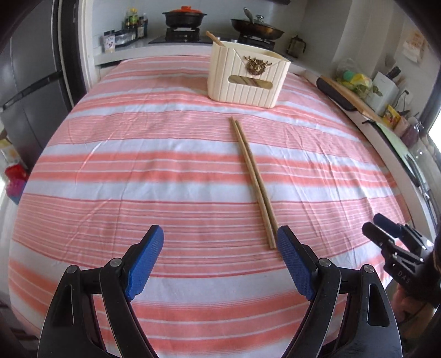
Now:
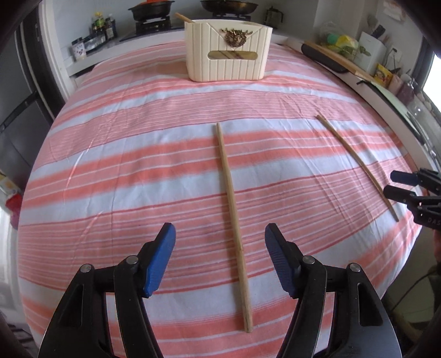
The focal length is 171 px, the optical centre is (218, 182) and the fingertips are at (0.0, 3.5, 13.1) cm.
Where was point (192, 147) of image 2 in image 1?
[200, 160]
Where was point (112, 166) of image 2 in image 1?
[127, 161]
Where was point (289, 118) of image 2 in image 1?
[289, 148]
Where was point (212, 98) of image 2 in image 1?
[225, 119]
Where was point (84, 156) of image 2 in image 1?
[102, 146]
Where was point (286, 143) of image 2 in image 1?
[282, 170]
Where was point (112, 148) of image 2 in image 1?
[129, 145]
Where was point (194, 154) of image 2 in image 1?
[201, 165]
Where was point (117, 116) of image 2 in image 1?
[138, 117]
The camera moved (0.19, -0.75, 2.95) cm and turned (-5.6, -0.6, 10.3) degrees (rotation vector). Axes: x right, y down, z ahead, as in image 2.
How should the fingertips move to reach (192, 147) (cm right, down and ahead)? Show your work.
Match in image 1: (200, 160)
Lens distortion: small
Corrected for the turn = (200, 160) rotated by (5.6, 0.6, -10.3) degrees = (196, 146)
Parallax in x = 196 - 192 = 4 px, too small to triangulate
Estimated depth ≈ 19.7 cm
Right of the camera = (x - centre x) × depth / focal length = (192 - 218) × 19.7 / 171 = -3.0 cm
Down from the camera = (y - centre y) × depth / focal length = (147 - 182) × 19.7 / 171 = -4.0 cm
From the fingertips = (right, down, depth) - fingertips = (-3.0, -4.0, 19.7) - (0.0, 3.5, 13.1) = (-3.0, -7.5, 6.6) cm
Is that point where the fingertips would close? no
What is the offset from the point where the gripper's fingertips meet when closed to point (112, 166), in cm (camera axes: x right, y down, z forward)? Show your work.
Match in image 1: (127, 161)
Lens distortion: too large to triangulate
Estimated depth ≈ 17.8 cm
Right of the camera ≈ -13.0 cm
Down from the camera ≈ -1.9 cm
From the fingertips = (right, down, depth) - fingertips = (-13.0, -1.9, 17.8) - (0.0, 3.5, 13.1) = (-13.0, -5.4, 4.7) cm
Is that point where the fingertips would close? no
